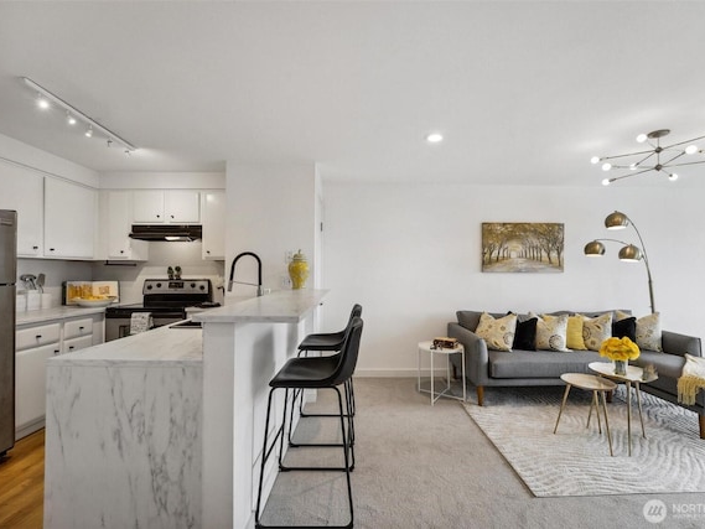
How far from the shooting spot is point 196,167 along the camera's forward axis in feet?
12.7

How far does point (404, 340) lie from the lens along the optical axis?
4.51 metres

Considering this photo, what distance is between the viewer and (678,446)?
2.62 m

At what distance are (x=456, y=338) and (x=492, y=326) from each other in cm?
41

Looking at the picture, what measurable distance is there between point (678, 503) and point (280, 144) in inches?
145

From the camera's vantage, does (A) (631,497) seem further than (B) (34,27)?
Yes

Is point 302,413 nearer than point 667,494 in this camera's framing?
No

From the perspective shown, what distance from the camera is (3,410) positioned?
2.44 m

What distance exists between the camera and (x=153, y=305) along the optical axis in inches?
161

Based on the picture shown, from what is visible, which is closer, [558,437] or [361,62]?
[361,62]

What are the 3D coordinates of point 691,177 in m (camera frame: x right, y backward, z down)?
(4.09, -4.11, -1.05)

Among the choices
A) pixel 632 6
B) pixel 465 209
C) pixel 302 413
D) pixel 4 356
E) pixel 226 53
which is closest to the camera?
pixel 632 6

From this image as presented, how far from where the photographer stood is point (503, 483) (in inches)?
86.3

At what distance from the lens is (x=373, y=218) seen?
456 centimetres

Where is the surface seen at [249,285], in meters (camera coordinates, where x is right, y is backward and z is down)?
(-1.05, -3.62, 0.22)

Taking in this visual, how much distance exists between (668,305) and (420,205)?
355cm

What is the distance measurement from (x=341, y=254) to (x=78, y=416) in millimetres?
3228

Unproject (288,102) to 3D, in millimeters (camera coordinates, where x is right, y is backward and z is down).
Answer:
(-427, -2341, -1083)

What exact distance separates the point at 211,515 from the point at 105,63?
2331 millimetres

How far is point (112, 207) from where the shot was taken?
4.09 meters

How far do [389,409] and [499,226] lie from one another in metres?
2.72

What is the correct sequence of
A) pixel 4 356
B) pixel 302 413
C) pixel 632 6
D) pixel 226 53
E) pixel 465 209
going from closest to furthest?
pixel 632 6, pixel 226 53, pixel 4 356, pixel 302 413, pixel 465 209

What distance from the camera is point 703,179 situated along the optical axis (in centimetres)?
417
